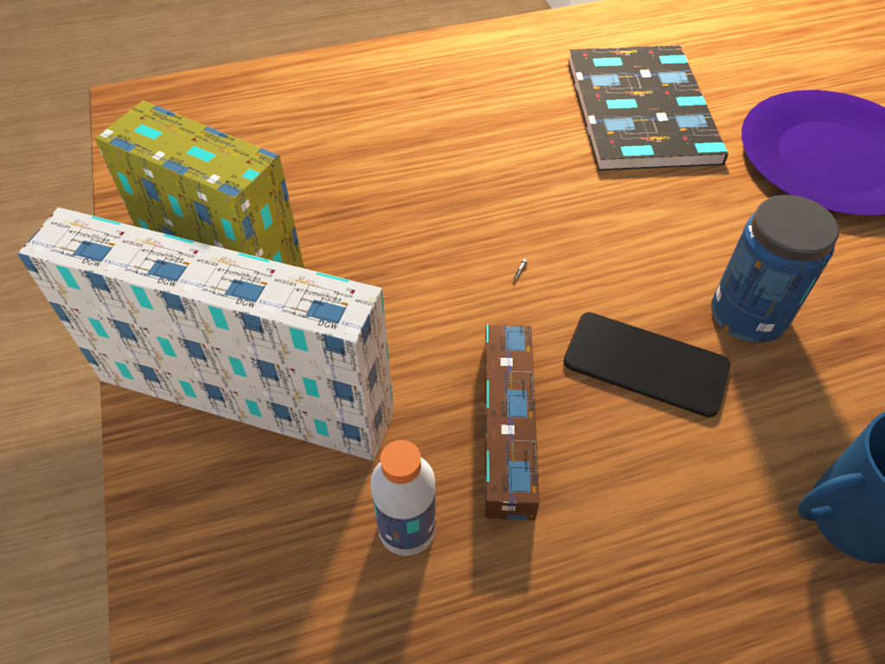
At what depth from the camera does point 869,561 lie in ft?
2.126

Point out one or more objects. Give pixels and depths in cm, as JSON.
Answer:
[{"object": "box", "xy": [510, 424], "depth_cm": 68.8}, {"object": "book", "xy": [644, 109], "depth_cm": 99.0}]

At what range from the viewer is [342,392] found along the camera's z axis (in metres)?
0.621

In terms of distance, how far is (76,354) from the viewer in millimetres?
1512

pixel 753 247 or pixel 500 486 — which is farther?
pixel 753 247

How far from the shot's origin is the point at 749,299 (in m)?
0.740

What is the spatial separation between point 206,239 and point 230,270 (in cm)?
11.5

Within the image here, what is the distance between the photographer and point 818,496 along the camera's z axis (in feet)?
1.980

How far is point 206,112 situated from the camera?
3.326 feet

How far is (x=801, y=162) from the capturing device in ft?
3.116

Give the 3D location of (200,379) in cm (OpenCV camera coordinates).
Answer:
(-21.8, 4.2, 68.4)

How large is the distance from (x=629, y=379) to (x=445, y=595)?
0.278 m

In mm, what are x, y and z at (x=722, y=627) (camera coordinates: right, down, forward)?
(228, 240, 618)

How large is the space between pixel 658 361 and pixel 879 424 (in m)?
0.204

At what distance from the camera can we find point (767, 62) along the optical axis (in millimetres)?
1082

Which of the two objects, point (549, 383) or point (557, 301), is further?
point (557, 301)

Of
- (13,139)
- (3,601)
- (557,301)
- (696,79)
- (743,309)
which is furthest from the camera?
(13,139)

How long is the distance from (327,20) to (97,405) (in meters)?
1.352
